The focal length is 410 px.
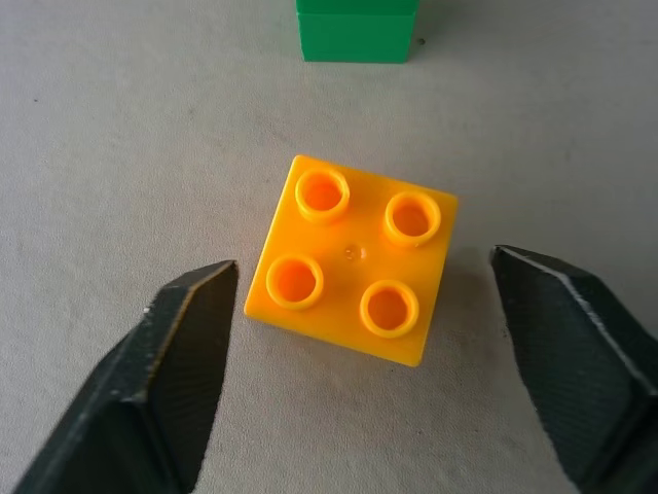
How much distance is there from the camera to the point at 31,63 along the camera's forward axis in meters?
0.120

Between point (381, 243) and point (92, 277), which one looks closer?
point (381, 243)

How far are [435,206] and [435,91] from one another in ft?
0.157

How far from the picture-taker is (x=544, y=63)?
0.114 m

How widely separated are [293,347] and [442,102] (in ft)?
0.254

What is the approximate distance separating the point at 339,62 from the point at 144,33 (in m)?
0.060

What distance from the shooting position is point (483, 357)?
0.096 metres

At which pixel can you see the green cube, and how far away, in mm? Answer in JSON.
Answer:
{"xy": [357, 29], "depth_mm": 108}

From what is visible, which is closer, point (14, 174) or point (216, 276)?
point (216, 276)

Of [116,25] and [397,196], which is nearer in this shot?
[397,196]

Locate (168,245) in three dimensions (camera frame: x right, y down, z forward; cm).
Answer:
(-4.2, -0.1, 10.6)

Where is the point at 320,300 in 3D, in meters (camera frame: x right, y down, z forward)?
(-0.002, 0.010, 0.081)

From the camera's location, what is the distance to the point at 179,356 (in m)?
0.068

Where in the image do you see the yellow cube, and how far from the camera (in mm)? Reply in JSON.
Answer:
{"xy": [353, 256], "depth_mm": 83}

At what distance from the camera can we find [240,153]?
0.364 ft

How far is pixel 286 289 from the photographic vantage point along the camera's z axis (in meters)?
0.082

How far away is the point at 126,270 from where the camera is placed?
0.343 ft

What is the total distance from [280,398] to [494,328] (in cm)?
5.4

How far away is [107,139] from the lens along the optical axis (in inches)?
4.46
